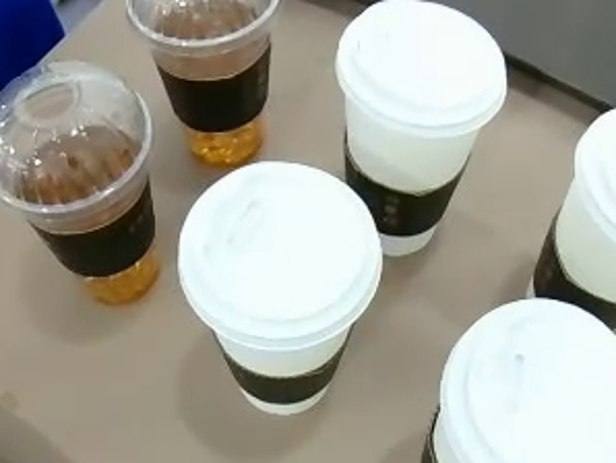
Q1. I need to know if the white cup @ (280, 261) is closer than 20 centimetres to the camera. Answer in JSON.
A1. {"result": false}

Q2. I need to know if the spot at (416, 79) is closer than 87 centimetres to the camera. Answer in JSON.
A2. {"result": true}

Q3. I need to know if the spot at (156, 350) is closer than 30 centimetres to the camera. Answer in JSON.
A3. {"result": false}

Q4. I need to know if the spot at (530, 133) is closer than 45 centimetres to the camera. Answer in JSON.
A4. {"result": false}

Q5. I need to know if the spot at (614, 63) is closer than 25 centimetres to the camera. Answer in JSON.
A5. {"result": false}

Q6. I need to know if the spot at (133, 71) is closer than 20 centimetres to the camera. Answer in JSON.
A6. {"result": false}

